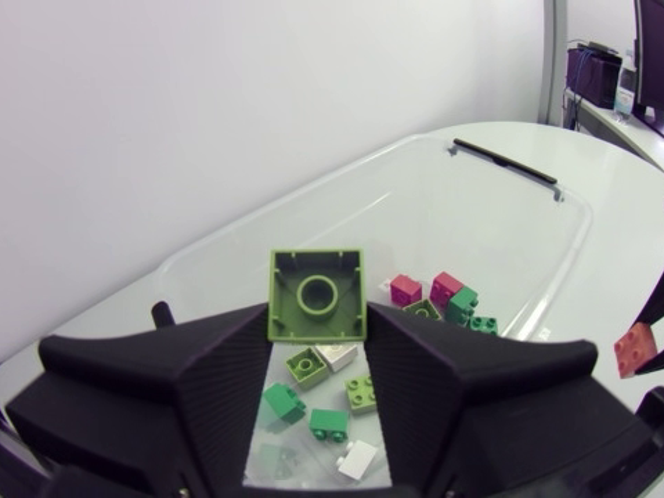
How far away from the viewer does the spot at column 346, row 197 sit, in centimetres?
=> I'd say 25.6 centimetres.
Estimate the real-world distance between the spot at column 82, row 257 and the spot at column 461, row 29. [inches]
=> My estimate is 38.8 inches.
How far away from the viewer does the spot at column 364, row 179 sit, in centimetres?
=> Maybe 25.8 centimetres.
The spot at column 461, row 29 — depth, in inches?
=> Maybe 24.9 inches.
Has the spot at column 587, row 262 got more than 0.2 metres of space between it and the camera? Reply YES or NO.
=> YES
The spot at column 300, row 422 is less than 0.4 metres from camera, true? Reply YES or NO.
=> YES
